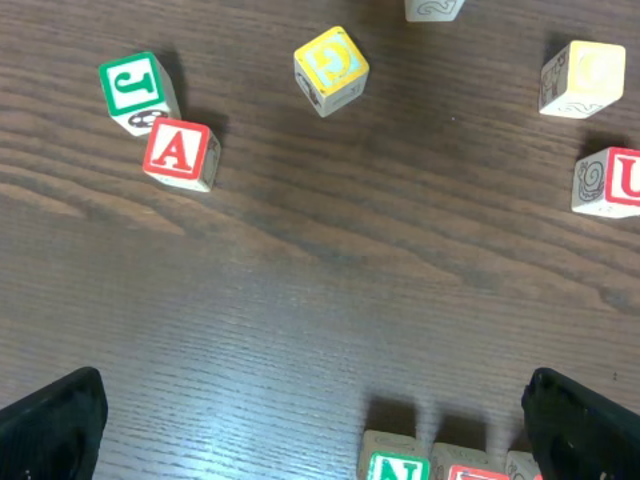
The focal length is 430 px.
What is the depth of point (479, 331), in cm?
24.6
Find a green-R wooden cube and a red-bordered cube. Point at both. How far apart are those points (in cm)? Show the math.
Green-R wooden cube: at (135, 78), depth ~ 22.6 cm
Red-bordered cube: at (182, 155), depth ~ 22.2 cm
Offset across the image ~ 4.9 cm
Depth offset = 22.6 - 22.2 = 0.4 cm
Straight-line distance = sqrt(offset across the image**2 + depth offset**2) = sqrt(4.9**2 + 0.4**2) = 4.9 cm
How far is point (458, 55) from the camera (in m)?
0.259
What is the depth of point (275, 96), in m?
0.257
